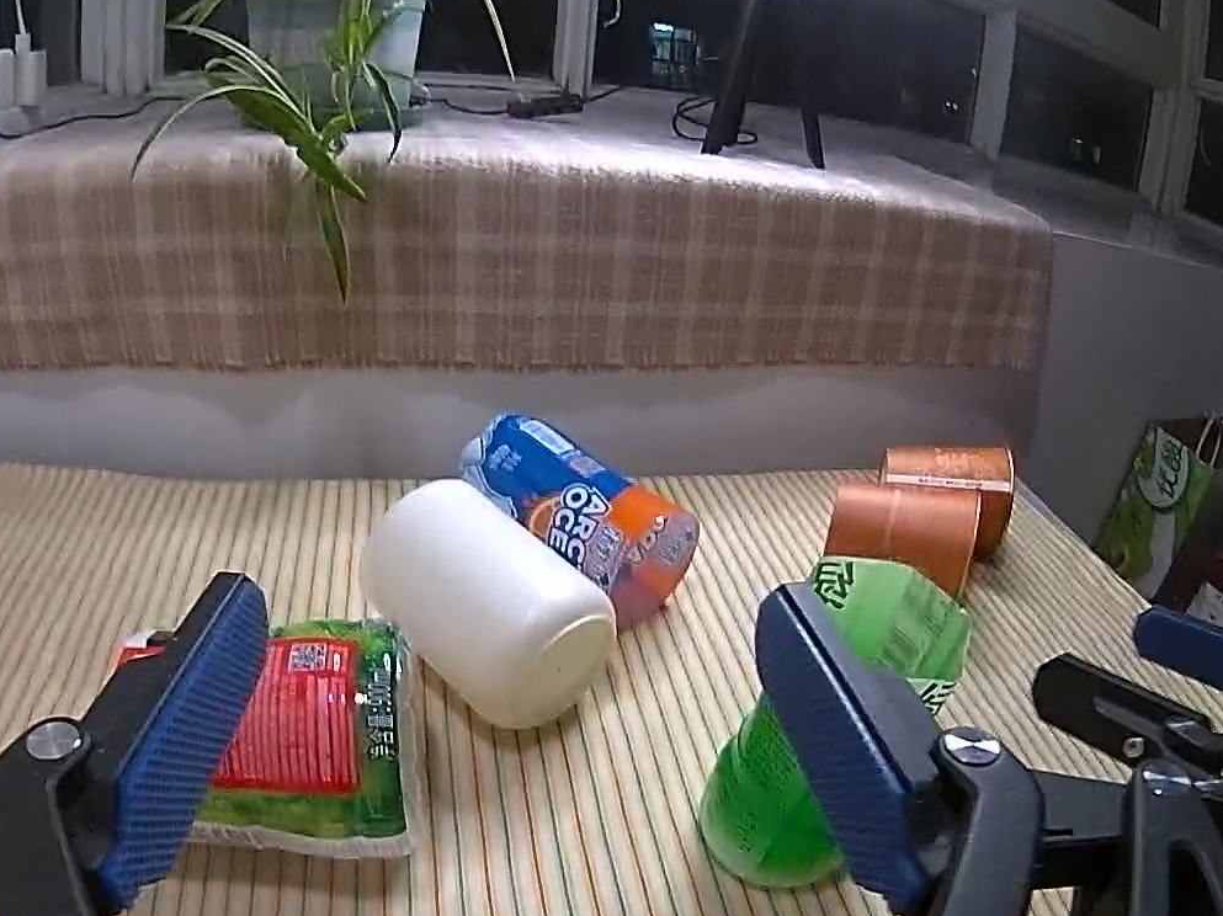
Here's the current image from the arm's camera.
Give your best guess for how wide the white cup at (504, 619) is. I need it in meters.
0.065 m
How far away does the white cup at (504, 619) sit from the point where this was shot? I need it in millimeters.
267 mm
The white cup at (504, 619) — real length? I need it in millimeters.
109 mm
